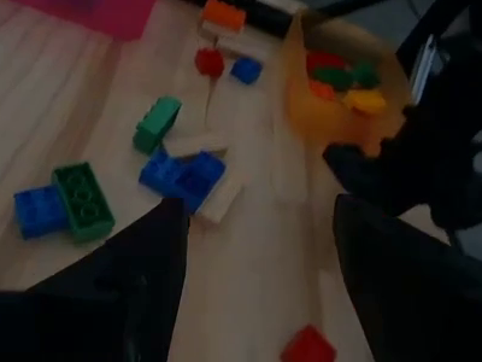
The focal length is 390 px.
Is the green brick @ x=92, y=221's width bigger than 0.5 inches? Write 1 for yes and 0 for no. 1
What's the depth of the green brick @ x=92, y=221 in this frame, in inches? The green brick @ x=92, y=221 sits about 12.2 inches away.
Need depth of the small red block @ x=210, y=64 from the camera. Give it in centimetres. The camera is 52.7 centimetres from the small red block @ x=210, y=64.
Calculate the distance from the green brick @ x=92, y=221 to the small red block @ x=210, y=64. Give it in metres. That's roughly 0.288 metres.
